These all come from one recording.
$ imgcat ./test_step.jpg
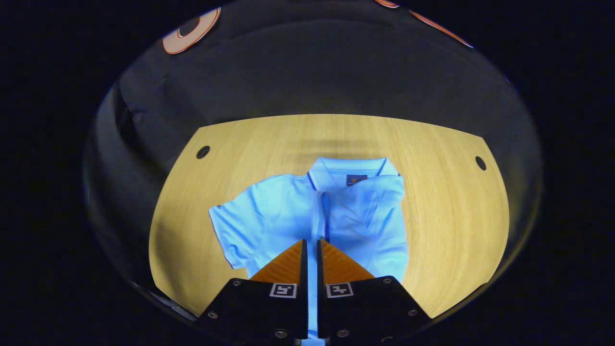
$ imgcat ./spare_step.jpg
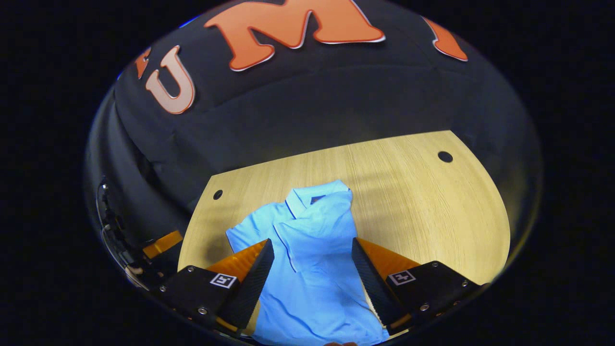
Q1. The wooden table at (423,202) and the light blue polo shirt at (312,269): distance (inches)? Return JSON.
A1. {"answer_in": 12.1}

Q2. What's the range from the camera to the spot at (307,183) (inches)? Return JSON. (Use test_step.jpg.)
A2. {"answer_in": 11.2}

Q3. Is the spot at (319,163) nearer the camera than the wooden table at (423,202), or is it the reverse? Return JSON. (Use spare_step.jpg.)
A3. {"answer": "wooden table at (423,202)"}

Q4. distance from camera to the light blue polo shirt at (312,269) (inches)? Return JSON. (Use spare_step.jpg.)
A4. {"answer_in": 10.5}

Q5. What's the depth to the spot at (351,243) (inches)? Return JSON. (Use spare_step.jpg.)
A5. {"answer_in": 11.2}

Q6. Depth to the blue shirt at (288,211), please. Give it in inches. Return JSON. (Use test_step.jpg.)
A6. {"answer_in": 10.2}

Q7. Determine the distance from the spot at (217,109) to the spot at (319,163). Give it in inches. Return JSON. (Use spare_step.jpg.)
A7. {"answer_in": 15.1}

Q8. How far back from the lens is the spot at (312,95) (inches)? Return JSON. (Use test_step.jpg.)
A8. {"answer_in": 12.5}

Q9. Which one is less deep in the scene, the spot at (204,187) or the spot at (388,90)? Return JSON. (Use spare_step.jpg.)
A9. {"answer": "spot at (388,90)"}

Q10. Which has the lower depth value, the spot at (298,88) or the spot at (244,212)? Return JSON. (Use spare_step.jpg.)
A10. {"answer": "spot at (298,88)"}

